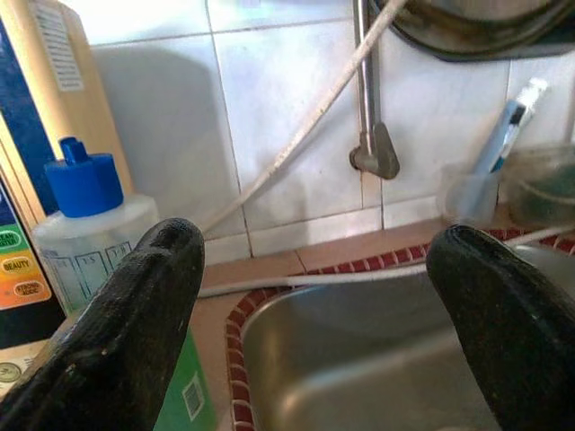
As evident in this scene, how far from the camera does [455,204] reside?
1.558 feet

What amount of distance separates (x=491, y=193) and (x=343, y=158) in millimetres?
196

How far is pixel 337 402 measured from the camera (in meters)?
0.441

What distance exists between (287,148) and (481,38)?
0.818ft

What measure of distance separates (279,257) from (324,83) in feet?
0.737

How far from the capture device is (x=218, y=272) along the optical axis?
0.453m

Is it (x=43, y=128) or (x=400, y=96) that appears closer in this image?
(x=43, y=128)

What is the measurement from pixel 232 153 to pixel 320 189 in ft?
0.407

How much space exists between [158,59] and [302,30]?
0.531 ft

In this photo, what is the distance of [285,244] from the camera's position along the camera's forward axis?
49.1cm

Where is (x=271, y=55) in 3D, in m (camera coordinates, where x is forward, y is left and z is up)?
(0.410, 0.021, 0.178)

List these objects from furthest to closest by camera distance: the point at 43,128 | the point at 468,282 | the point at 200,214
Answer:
the point at 200,214
the point at 43,128
the point at 468,282

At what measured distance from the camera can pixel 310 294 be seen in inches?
16.56

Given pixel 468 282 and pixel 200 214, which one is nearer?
pixel 468 282

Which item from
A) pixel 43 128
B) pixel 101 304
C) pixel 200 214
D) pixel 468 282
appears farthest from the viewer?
pixel 200 214

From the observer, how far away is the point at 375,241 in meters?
0.489

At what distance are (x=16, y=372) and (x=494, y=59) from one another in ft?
1.982

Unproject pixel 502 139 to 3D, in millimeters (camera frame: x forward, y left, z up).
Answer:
(432, -256, 86)

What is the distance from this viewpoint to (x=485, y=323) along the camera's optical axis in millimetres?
77

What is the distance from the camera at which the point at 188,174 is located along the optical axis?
0.429m

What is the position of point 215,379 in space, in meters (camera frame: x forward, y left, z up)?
(0.296, 0.062, -0.139)

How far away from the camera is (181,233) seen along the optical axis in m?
0.091

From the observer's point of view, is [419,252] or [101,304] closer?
[101,304]
